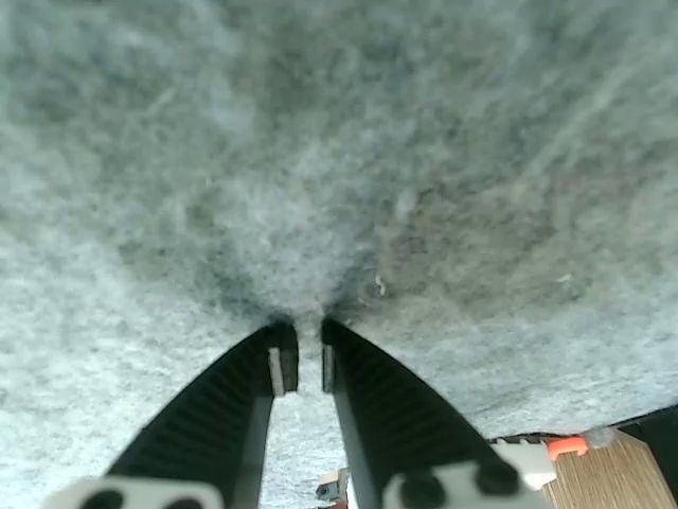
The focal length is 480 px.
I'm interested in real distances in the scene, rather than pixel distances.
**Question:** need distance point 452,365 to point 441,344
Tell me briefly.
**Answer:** About 19 millimeters, straight-line.

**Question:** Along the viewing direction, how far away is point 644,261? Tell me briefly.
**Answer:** It's roughly 97 millimeters from the lens.

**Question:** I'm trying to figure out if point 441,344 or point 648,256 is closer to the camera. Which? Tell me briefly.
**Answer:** It's point 648,256.

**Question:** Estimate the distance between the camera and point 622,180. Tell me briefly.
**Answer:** It's roughly 72 millimeters from the lens.

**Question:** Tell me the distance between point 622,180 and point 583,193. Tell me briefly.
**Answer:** About 6 millimeters.

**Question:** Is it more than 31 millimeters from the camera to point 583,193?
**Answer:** Yep

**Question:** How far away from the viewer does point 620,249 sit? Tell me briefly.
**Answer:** 90 millimeters from the camera.

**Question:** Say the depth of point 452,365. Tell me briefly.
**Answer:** That's 133 millimeters.

